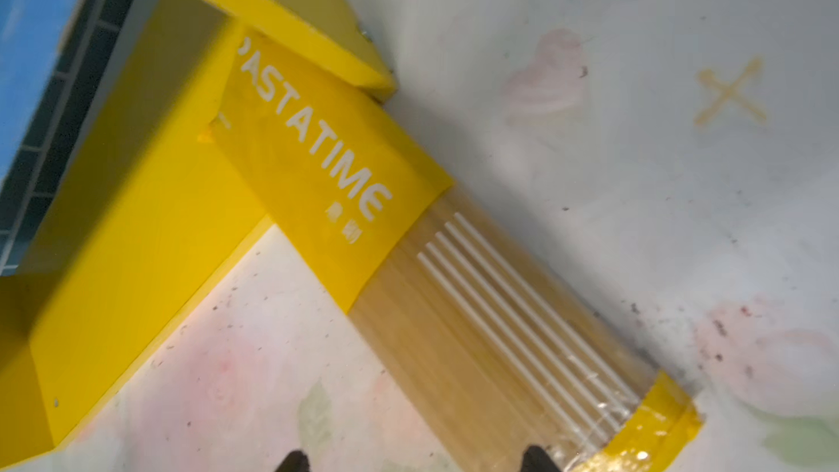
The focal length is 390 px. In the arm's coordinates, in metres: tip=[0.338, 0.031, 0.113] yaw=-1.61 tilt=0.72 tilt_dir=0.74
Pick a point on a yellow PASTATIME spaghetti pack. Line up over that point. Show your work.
Yellow PASTATIME spaghetti pack: pixel (475, 316)
Going straight down, the gripper lands at: (496, 386)
Gap right in the picture ≈ -0.007 m
Gap up in the picture ≈ 0.026 m
Picture right, in the arm's axes = (cos(yaw), sin(yaw)) = (cos(-1.61), sin(-1.61)) = (-0.039, -0.999)
Picture up, in the arm's axes = (-sin(yaw), cos(yaw)) = (0.999, -0.039)
Move = gap right * picture right + gap up * picture up = -0.007 * (-0.039, -0.999) + 0.026 * (0.999, -0.039) = (0.026, 0.006) m
Target = tip + move = (0.338, 0.031) + (0.026, 0.006) = (0.364, 0.037) m
Length of the move = sqrt(0.026^2 + 0.006^2) = 0.027 m
Lined up already (within 0.02 m)? 0.027 >= 0.02, so no
